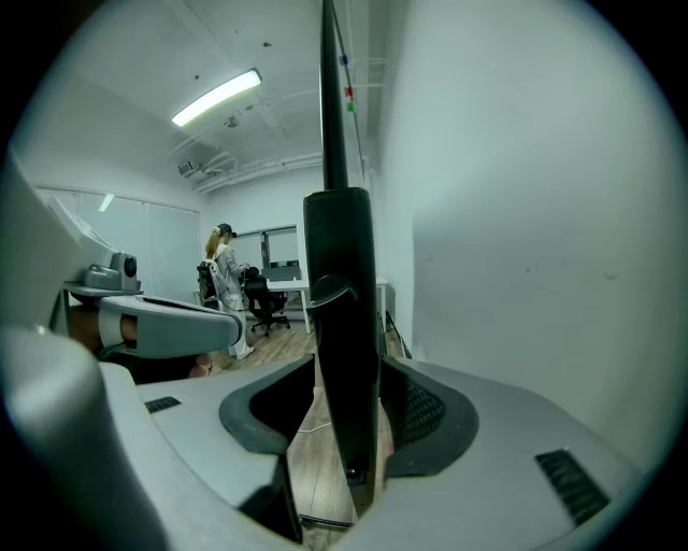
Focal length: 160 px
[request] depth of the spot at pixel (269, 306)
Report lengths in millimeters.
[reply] That's 2356 mm.
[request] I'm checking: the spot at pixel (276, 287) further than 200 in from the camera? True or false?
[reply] false
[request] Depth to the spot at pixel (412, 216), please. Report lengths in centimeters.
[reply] Close to 136.3 cm.
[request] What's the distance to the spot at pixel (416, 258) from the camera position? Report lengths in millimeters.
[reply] Somewhere near 1352 mm.
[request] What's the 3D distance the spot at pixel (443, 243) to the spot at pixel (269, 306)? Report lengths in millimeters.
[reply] I get 2398 mm.
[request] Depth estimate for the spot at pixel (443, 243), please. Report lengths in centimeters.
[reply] The camera is 86.4 cm from the spot at pixel (443, 243).
